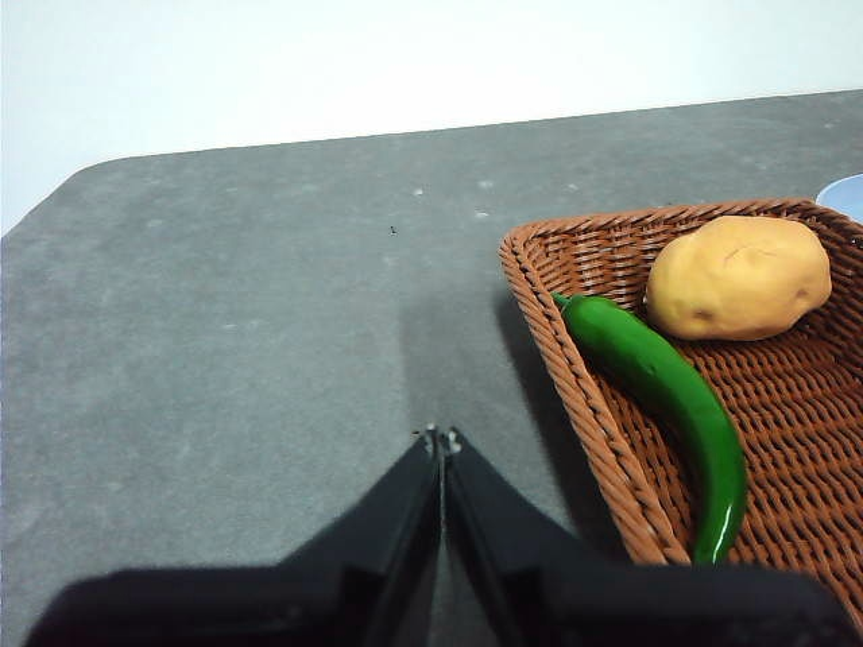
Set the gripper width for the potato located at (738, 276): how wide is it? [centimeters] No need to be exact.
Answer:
About 9 cm, judging by the image.
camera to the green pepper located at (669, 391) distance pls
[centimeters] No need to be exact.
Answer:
Around 26 cm.
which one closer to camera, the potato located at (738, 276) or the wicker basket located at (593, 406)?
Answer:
The wicker basket, it seems.
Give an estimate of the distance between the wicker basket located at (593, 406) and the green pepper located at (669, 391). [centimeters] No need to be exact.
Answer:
About 6 cm, straight-line.
